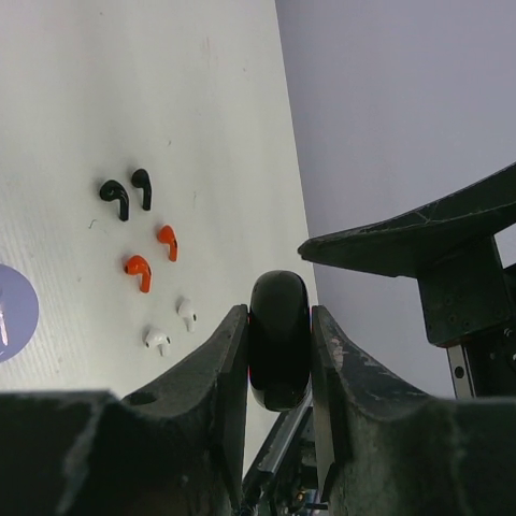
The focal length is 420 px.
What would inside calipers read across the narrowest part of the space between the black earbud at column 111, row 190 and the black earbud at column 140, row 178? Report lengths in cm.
2

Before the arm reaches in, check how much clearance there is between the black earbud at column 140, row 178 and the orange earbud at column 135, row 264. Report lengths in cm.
4

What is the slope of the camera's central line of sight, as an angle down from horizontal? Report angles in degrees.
23

